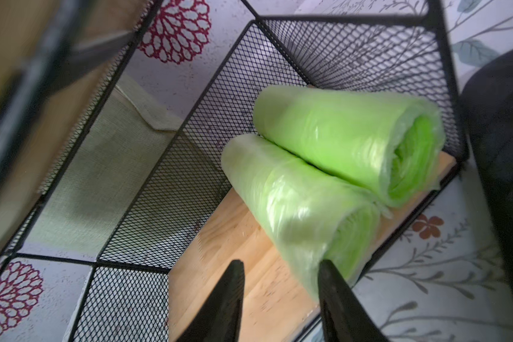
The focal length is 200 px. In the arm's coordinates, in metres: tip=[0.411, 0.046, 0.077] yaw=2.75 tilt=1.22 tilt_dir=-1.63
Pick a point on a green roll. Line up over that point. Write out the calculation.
Green roll: pixel (370, 136)
Where the gripper would land: (299, 276)
Gap right in the picture ≈ 0.054 m
Gap up in the picture ≈ 0.046 m
Picture right, in the arm's axes = (cos(yaw), sin(yaw)) = (cos(2.75), sin(2.75)) = (-0.924, 0.382)
Picture up, in the arm's axes = (-sin(yaw), cos(yaw)) = (-0.382, -0.924)
Move = gap right * picture right + gap up * picture up = 0.054 * (-0.924, 0.382) + 0.046 * (-0.382, -0.924) = (-0.067, -0.022) m
Goal = tip + move = (0.411, 0.046) + (-0.067, -0.022) = (0.344, 0.024) m
Length of the move = sqrt((-0.067)^2 + (-0.022)^2) = 0.071 m
Lined up already (within 0.02 m)? 0.071 >= 0.02, so no
